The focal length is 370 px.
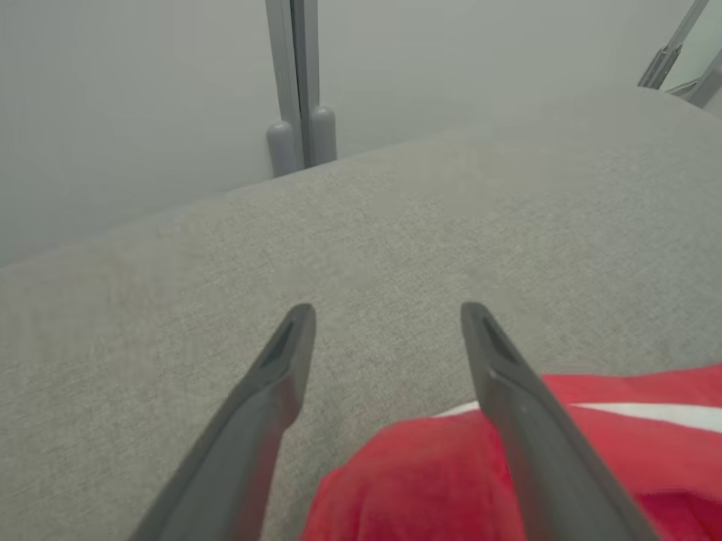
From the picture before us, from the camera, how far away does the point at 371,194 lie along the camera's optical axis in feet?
0.898

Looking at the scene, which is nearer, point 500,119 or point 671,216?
point 671,216

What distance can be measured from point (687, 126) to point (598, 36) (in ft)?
1.740

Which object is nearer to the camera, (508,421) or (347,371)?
(508,421)

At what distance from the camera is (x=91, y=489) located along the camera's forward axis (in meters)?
0.150

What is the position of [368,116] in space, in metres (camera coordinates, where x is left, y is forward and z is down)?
(-0.016, 0.637, -0.261)

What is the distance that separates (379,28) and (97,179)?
426 mm

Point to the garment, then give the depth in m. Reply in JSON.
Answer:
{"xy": [666, 451], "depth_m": 0.089}

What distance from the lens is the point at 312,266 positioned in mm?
224

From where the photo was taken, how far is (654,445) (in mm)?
91

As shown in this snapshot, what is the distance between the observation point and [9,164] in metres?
0.426

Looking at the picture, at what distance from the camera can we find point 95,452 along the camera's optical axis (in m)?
0.160

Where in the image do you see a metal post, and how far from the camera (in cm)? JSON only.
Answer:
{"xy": [306, 82], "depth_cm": 54.6}

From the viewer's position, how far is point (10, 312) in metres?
0.212

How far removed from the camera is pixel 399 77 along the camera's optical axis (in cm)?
60.8

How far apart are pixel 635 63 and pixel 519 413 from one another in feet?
3.957

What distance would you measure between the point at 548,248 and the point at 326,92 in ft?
1.495

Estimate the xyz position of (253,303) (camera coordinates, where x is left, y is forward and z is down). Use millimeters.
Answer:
(58, 207, 18)

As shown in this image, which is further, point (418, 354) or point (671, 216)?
point (671, 216)
